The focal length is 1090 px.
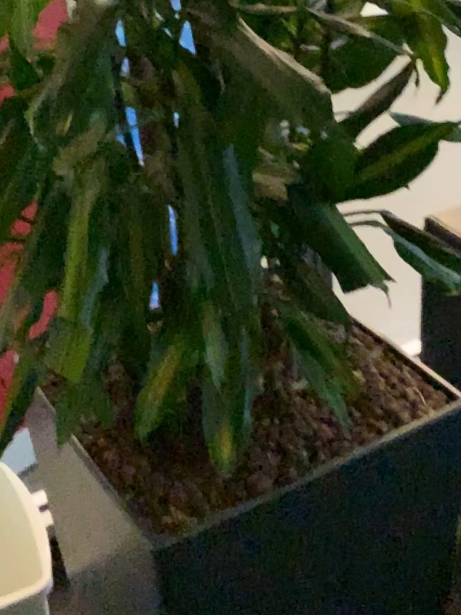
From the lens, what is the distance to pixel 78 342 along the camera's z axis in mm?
896

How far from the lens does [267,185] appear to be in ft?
3.20

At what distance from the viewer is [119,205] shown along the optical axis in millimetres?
923

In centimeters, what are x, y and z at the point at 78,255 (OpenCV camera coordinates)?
(-12, -4, 86)

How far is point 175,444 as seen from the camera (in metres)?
1.18

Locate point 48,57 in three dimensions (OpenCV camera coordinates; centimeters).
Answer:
(-14, -19, 80)

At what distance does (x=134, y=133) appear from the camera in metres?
1.02

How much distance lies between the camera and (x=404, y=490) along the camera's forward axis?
1.22 meters

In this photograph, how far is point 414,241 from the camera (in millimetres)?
1022

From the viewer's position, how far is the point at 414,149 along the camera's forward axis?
40.7 inches

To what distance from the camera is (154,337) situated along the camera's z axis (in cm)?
108

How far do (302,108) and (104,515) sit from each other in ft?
1.99

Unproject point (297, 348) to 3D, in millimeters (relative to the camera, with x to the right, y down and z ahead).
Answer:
(64, 38, 1037)
